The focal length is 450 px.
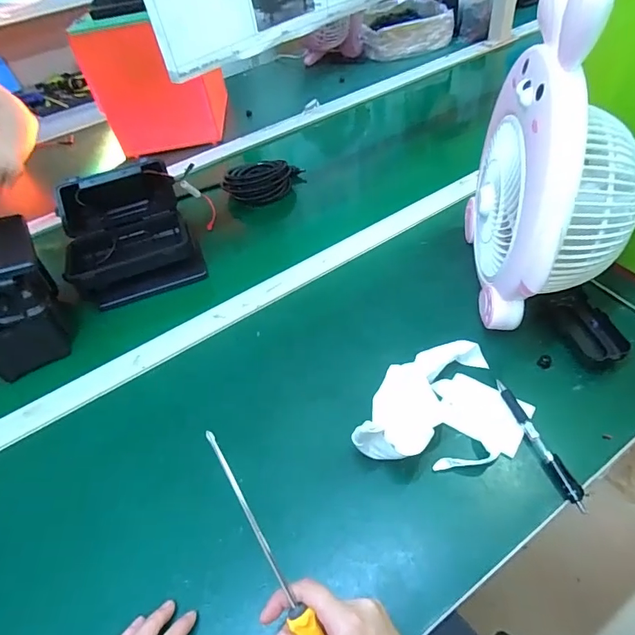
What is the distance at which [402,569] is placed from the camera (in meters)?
0.395

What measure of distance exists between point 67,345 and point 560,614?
105.5cm

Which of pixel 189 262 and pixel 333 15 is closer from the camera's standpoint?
pixel 333 15

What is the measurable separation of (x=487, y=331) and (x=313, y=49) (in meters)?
0.999

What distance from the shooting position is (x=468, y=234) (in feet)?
2.114

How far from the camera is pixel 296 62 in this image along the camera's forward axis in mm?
1236

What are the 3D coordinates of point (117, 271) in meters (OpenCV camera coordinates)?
(-0.280, -0.065, 0.629)

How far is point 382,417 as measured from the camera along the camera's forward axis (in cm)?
46.3

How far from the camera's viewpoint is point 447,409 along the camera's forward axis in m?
0.481

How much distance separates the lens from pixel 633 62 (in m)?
0.476

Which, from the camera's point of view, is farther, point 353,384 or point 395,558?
point 353,384

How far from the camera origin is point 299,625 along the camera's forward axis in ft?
1.060

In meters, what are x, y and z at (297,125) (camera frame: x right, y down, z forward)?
(-0.044, -0.415, 0.973)

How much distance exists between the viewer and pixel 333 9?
0.481 metres

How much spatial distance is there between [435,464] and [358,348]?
168 millimetres

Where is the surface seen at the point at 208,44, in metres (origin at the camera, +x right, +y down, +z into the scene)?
(-0.106, -0.267, 0.440)

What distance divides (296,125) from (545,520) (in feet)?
2.830

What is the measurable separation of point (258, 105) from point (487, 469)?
1.149 m

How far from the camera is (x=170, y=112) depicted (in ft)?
3.040

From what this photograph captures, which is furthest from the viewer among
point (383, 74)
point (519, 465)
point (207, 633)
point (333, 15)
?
point (383, 74)

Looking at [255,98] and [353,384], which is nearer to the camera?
[353,384]

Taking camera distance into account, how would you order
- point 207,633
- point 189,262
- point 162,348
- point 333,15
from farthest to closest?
point 189,262 → point 162,348 → point 333,15 → point 207,633

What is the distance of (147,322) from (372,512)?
0.488 meters
